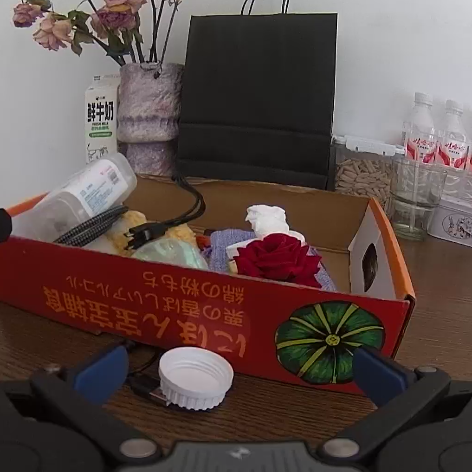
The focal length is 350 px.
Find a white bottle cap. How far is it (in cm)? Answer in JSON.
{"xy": [195, 378], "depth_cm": 17.6}
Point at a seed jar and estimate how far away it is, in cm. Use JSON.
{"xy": [364, 171], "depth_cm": 49.6}
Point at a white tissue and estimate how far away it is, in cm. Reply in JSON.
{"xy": [266, 218], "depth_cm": 26.8}
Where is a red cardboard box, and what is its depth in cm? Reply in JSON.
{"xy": [166, 301], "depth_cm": 19.2}
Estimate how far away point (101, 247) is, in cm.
24.4
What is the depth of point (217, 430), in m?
0.17
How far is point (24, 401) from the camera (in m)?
0.07
